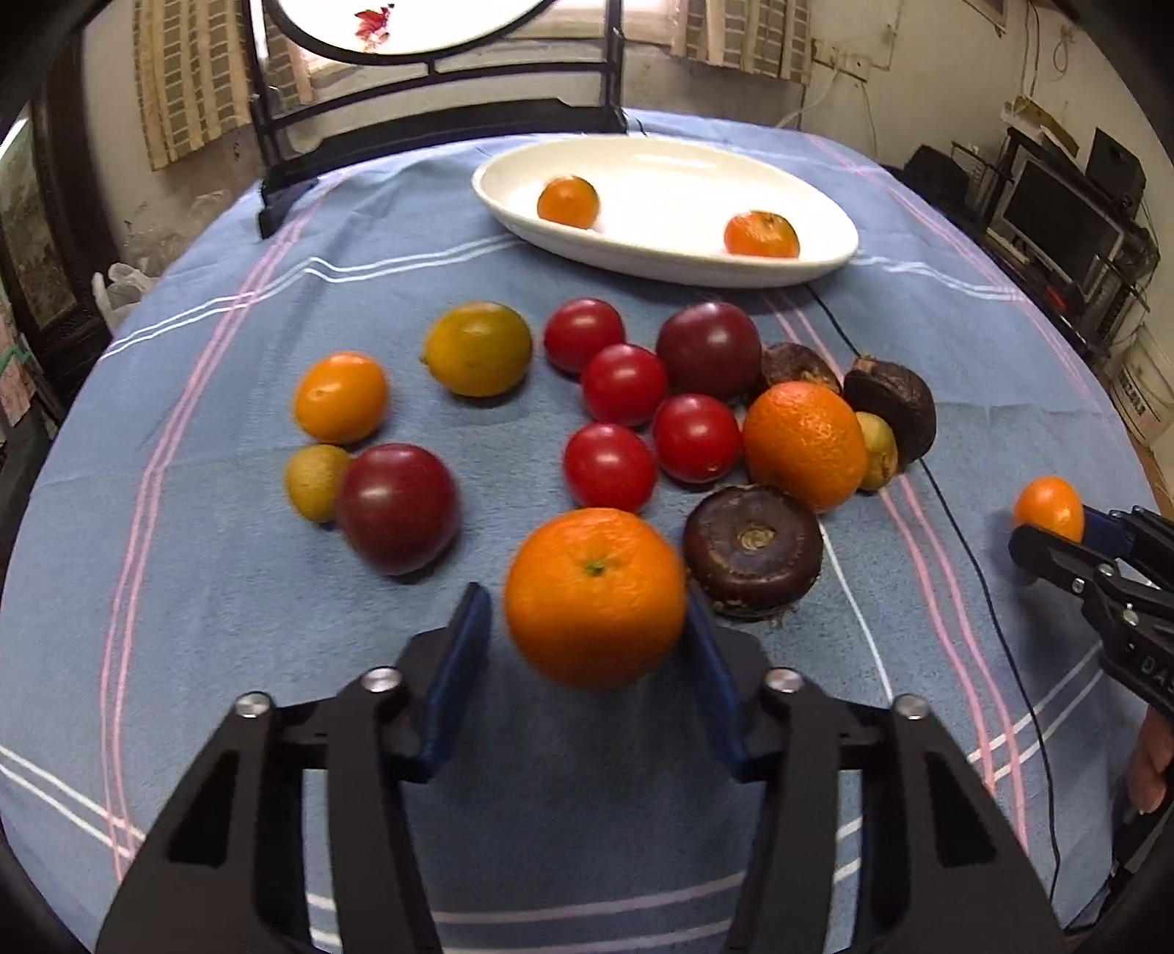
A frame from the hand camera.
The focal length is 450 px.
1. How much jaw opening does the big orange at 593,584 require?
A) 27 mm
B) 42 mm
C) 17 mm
B) 42 mm
